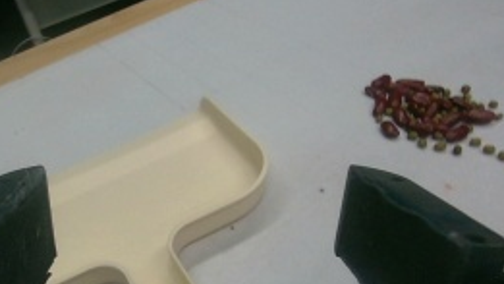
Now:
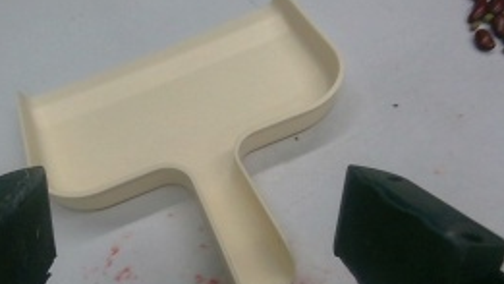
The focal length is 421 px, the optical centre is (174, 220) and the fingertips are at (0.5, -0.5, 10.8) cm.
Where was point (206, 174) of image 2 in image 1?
[142, 269]
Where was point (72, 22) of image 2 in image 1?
[14, 136]
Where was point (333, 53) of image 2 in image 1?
[256, 146]
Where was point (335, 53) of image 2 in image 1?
[257, 146]
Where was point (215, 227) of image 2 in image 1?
out of view
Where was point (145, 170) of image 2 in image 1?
[79, 271]
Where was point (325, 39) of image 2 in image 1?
[248, 135]
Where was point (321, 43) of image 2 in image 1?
[245, 139]
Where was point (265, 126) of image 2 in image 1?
[198, 217]
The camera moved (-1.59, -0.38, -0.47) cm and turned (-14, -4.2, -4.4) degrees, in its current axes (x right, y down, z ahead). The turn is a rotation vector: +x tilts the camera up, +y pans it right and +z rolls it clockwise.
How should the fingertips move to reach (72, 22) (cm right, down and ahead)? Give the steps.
Match in image 1: (14, 136)
Lens distortion: small
Corrected for the turn = (14, 136) rotated by (14, 4.2, 4.4) degrees = (48, 13)
Shift in x = 48 - 72 = -24 px
Pixels from centre = 48 - 174 = -126 px
Depth = (focal length · move right - pixels from centre · move ahead) / shift = (421 · (-1.59) - (-126) · (-0.47)) / (-24) = (-669.39 - 59.22) / (-24) = -728.61 / (-24) = 30.4 cm
Right of the camera ≈ -7.4 cm
Down from the camera ≈ -14.4 cm
From the fingertips = (right, down, depth) - fingertips = (-7.4, -14.4, 30.4) - (0.5, -0.5, 10.8) = (-7.9, -13.9, 19.6) cm
Between the fingers? no
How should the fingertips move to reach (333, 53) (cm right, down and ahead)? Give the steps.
Match in image 1: (256, 146)
Lens distortion: small
Corrected for the turn = (256, 146) rotated by (14, 4.2, 4.4) degrees = (307, 39)
Shift in x = 307 - 333 = -26 px
Pixels from centre = 307 - 174 = 133 px
Depth = (focal length · move right - pixels from centre · move ahead) / shift = (421 · (-1.59) - 133 · (-0.47)) / (-26) = (-669.39 - (-62.51)) / (-26) = -606.88 / (-26) = 23.3 cm
Right of the camera ≈ 8.9 cm
Down from the camera ≈ -9.4 cm
From the fingertips = (right, down, depth) - fingertips = (8.9, -9.4, 23.3) - (0.5, -0.5, 10.8) = (8.4, -8.9, 12.5) cm
Between the fingers? no
